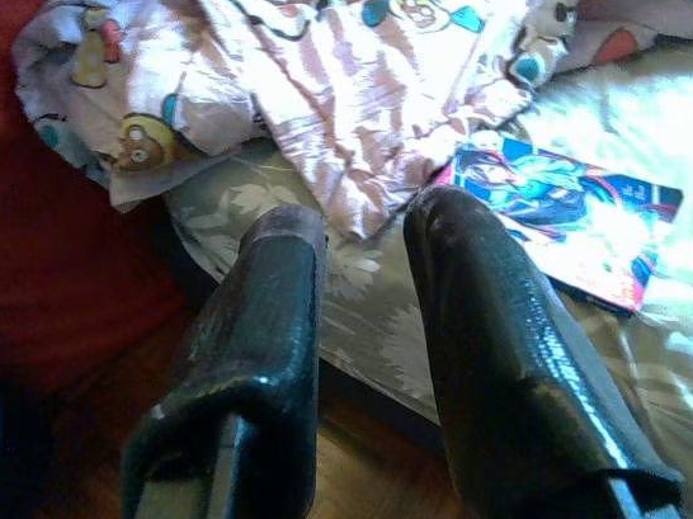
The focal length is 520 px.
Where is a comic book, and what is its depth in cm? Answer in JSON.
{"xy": [593, 225], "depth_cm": 43.8}
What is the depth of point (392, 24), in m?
0.571
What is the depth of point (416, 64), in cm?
53.1
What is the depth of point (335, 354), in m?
0.610
